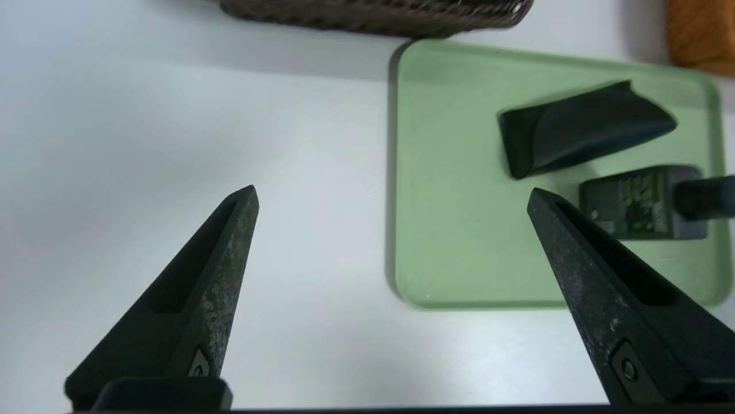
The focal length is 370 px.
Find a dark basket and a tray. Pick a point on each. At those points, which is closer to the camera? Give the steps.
Dark basket: at (440, 20), depth ≈ 29.0 cm
Tray: at (471, 257), depth ≈ 36.9 cm
Comparison: 29.0 < 36.9
Closer to the camera: dark basket
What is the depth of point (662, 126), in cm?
37.3
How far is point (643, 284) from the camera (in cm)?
8.4
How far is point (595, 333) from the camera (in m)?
0.09
